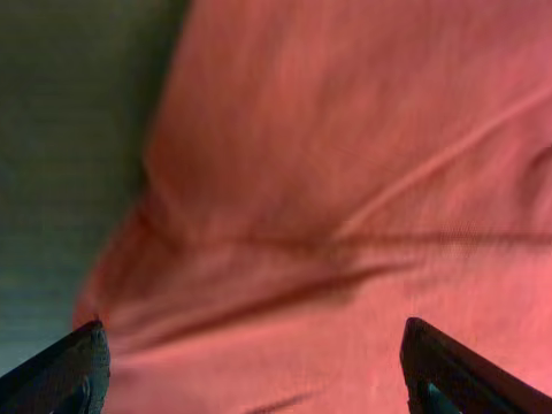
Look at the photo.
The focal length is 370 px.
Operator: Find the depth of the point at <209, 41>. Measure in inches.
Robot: 3.8 in
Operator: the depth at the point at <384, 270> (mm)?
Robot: 119 mm
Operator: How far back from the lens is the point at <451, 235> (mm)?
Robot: 121 mm
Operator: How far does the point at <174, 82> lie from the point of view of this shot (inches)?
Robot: 3.8 in
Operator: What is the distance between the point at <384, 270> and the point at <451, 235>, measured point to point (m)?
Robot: 0.025 m
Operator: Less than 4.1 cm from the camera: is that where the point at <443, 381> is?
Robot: nope
